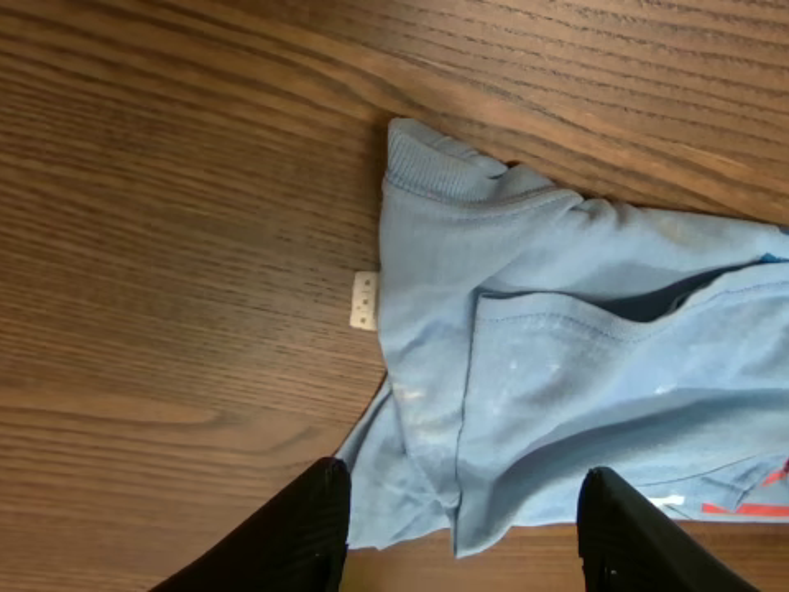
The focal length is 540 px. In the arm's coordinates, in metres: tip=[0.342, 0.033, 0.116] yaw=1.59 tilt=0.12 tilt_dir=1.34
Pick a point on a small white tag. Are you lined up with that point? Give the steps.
Small white tag: pixel (365, 278)
Spot straight below the gripper: (428, 234)
Gap right in the picture ≈ -0.025 m
Gap up in the picture ≈ -0.019 m
Picture right, in the arm's axes = (cos(yaw), sin(yaw)) = (cos(1.59), sin(1.59)) = (-0.019, 1.000)
Picture up, in the arm's axes = (-sin(yaw), cos(yaw)) = (-1.000, -0.019)
Move = gap right × picture right + gap up × picture up = -0.025 × (-0.019, 1.000) + (-0.019) × (-1.000, -0.019) = (0.019, -0.025) m
Goal = tip + move = (0.342, 0.033) + (0.019, -0.025) = (0.361, 0.008) m
Length of the move = √(0.019² + (-0.025)²) = 0.031 m
Lined up (within 0.02 m)? 0.031 ≥ 0.02, so no
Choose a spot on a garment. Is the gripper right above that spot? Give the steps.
Garment: pixel (681, 347)
Spot straight below the gripper: (428, 234)
Gap right in the picture ≈ 0.105 m
Gap up in the picture ≈ -0.050 m
Picture right, in the arm's axes = (cos(yaw), sin(yaw)) = (cos(1.59), sin(1.59)) = (-0.019, 1.000)
Picture up, in the arm's axes = (-sin(yaw), cos(yaw)) = (-1.000, -0.019)
Move = gap right × picture right + gap up × picture up = 0.105 × (-0.019, 1.000) + (-0.050) × (-1.000, -0.019) = (0.048, 0.106) m
Goal = tip + move = (0.342, 0.033) + (0.048, 0.106) = (0.390, 0.139) m
Length of the move = √(0.048² + 0.106²) = 0.116 m
Lined up (within 0.02 m)? 0.116 ≥ 0.02, so no
